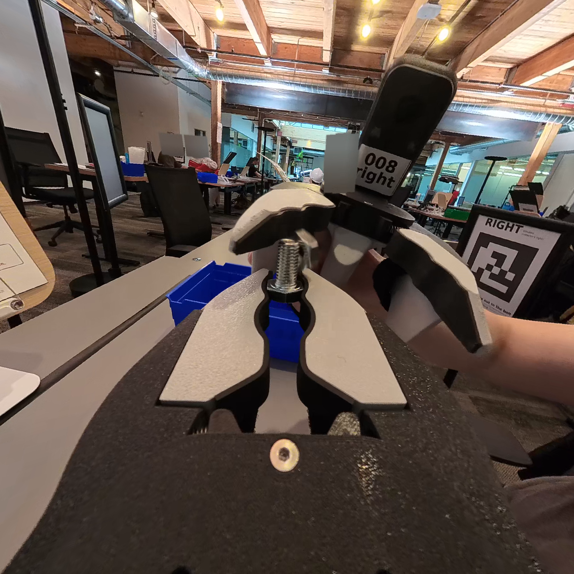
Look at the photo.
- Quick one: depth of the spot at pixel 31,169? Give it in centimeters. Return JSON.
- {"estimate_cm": 240}
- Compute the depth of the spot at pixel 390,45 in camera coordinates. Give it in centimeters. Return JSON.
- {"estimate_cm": 434}
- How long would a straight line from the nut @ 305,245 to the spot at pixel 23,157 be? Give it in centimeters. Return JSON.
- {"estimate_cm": 373}
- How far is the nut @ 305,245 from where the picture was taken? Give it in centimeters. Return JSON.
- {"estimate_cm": 11}
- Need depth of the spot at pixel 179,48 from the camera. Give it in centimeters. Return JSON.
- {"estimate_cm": 430}
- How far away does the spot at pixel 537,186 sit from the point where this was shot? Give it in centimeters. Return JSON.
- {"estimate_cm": 372}
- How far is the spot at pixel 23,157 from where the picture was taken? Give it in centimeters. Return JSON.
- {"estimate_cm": 241}
